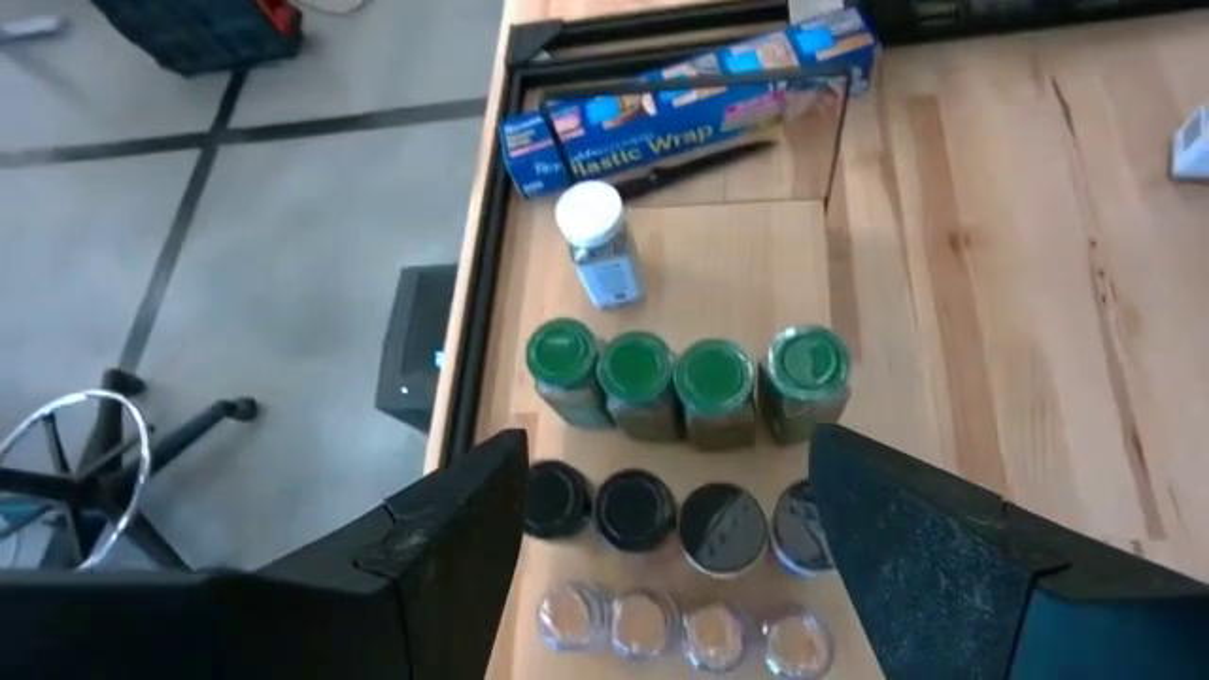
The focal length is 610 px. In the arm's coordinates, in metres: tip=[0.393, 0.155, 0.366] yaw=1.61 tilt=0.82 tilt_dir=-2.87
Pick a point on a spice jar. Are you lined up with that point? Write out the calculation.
Spice jar: at (715, 369)
Spot straight below the gripper: (738, 566)
Error right in the picture ≈ -0.003 m
Error up in the picture ≈ 0.104 m
Picture right, in the arm's axes = (cos(yaw), sin(yaw)) = (cos(1.61), sin(1.61)) = (-0.039, 0.999)
Picture up, in the arm's axes = (-sin(yaw), cos(yaw)) = (-0.999, -0.039)
Move = error right · picture right + error up · picture up = -0.003 · (-0.039, 0.999) + 0.104 · (-0.999, -0.039) = (-0.104, -0.007) m
New position = tip + move = (0.393, 0.155) + (-0.104, -0.007) = (0.289, 0.148) m
Distance to move = √((-0.104)² + (-0.007)²) = 0.104 m
Lined up (within 0.02 m)? 0.104 ≥ 0.02, so no
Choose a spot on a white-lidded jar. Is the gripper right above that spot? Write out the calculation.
White-lidded jar: at (590, 210)
Spot straight below the gripper: (738, 566)
Error right in the picture ≈ -0.074 m
Error up in the picture ≈ 0.222 m
Picture right, in the arm's axes = (cos(yaw), sin(yaw)) = (cos(1.61), sin(1.61)) = (-0.039, 0.999)
Picture up, in the arm's axes = (-sin(yaw), cos(yaw)) = (-0.999, -0.039)
Move = error right · picture right + error up · picture up = -0.074 · (-0.039, 0.999) + 0.222 · (-0.999, -0.039) = (-0.219, -0.083) m
New position = tip + move = (0.393, 0.155) + (-0.219, -0.083) = (0.174, 0.072) m
Distance to move = √((-0.219)² + (-0.083)²) = 0.234 m
Lined up (within 0.02 m)? 0.234 ≥ 0.02, so no
